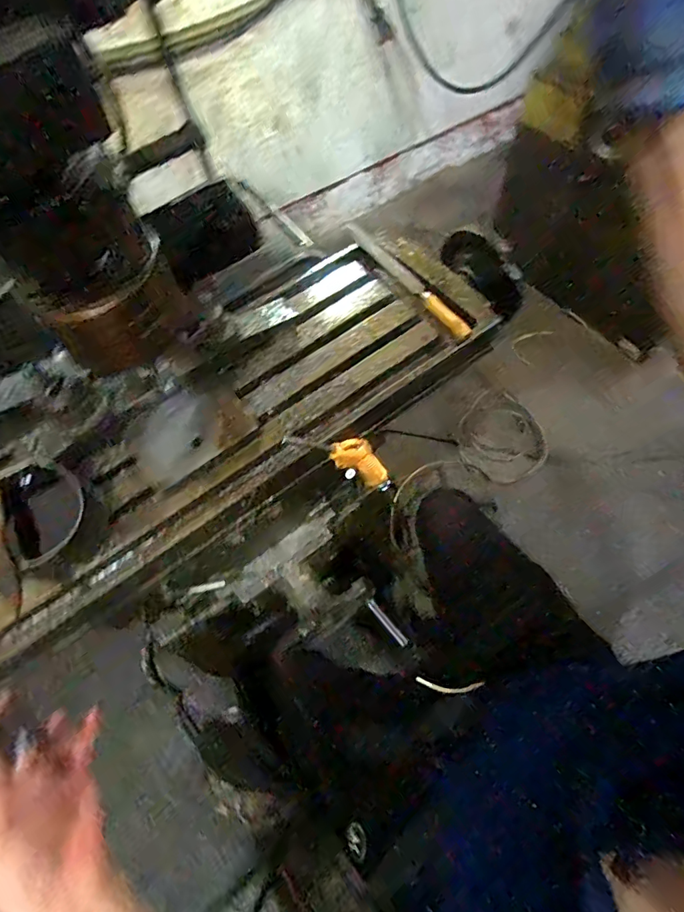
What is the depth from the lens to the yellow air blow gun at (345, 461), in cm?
56.7
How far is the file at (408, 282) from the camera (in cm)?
64.6
